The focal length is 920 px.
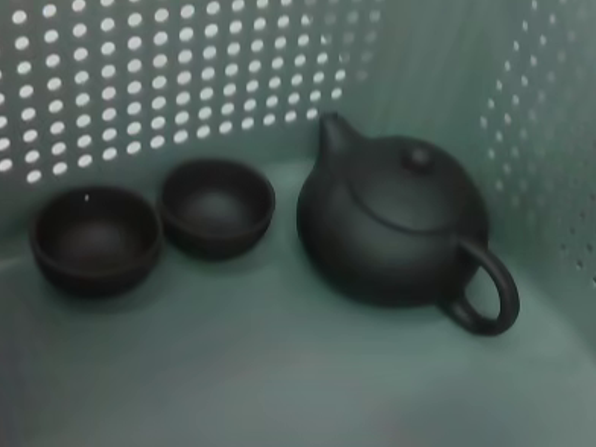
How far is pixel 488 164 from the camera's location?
15.96 inches

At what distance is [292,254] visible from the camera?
1.292ft

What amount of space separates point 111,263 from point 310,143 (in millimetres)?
107

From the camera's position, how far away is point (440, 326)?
38.1 cm

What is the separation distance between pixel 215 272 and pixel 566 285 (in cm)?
14.7

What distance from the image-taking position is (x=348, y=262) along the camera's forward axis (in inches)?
14.31

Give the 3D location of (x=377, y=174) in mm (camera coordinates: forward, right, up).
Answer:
(368, 32, 20)

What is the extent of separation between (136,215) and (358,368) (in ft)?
0.356

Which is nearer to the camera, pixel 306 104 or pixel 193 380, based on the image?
pixel 193 380

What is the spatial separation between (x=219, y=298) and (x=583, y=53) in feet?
0.561

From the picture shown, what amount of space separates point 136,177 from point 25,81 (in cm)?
7.0

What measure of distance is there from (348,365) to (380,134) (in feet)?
0.386

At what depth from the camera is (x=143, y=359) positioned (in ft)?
1.152

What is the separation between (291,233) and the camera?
0.401 meters

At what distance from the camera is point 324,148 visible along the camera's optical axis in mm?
388

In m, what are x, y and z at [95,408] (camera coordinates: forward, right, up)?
(0.334, -0.071, -0.065)

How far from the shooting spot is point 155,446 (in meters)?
0.328

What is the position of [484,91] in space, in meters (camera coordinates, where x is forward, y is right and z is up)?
(0.394, 0.081, 0.057)

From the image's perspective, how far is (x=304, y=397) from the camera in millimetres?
349
